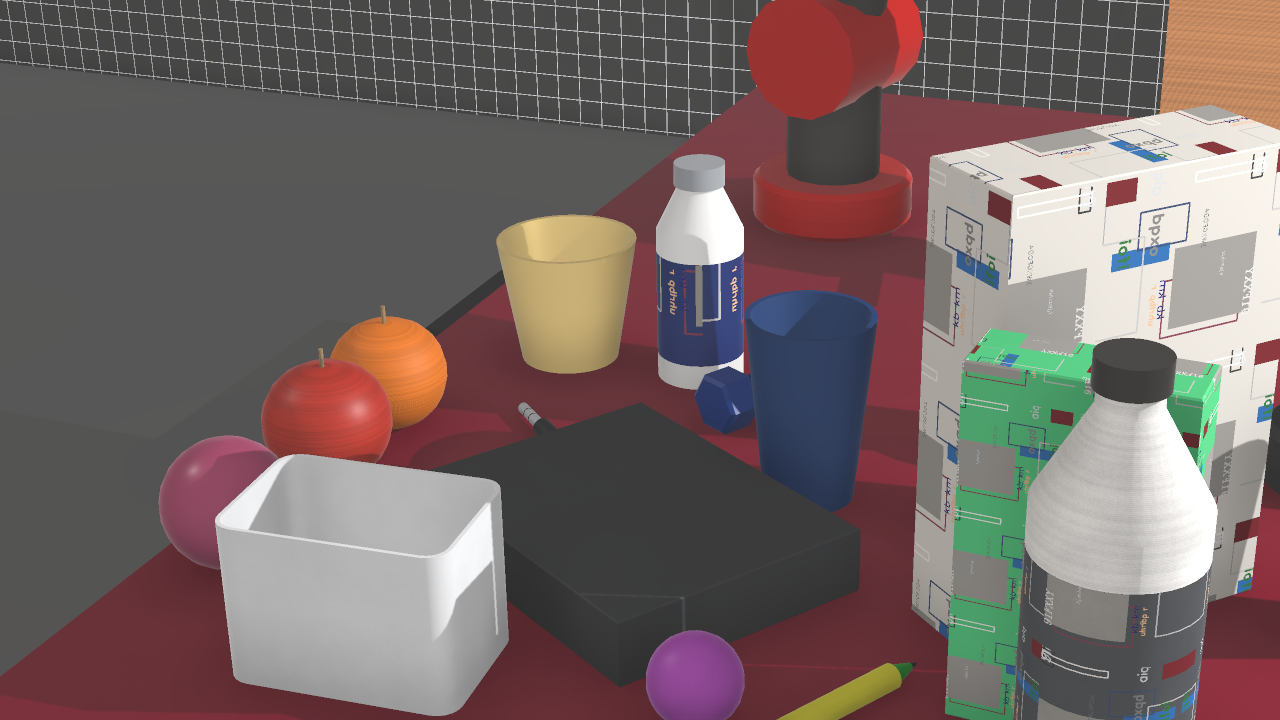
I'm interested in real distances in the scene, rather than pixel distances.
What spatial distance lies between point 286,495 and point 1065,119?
925 mm

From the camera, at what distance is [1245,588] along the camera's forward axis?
0.961 meters

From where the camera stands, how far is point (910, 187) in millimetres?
1430

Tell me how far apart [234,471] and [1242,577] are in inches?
19.21

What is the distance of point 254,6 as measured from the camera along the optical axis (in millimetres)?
4799

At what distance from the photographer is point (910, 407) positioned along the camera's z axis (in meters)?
1.159

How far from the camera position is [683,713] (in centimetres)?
84.6

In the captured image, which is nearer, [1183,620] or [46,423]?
[1183,620]

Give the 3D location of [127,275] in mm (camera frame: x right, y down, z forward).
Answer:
(-966, -159, 3768)

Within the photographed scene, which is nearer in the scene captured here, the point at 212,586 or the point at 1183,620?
the point at 1183,620

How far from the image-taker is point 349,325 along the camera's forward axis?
3.524 m

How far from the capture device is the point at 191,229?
3993 mm

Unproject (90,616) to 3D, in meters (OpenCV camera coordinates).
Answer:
(-0.265, 0.124, 0.963)

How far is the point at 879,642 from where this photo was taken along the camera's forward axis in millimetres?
928

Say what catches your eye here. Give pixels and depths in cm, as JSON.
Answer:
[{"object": "cup", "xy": [568, 295], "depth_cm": 118.2}, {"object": "bin", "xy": [364, 595], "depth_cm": 86.5}]

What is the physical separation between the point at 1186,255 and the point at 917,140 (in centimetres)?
76.4

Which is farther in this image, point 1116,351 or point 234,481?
point 234,481

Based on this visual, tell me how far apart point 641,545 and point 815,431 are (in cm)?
12.5
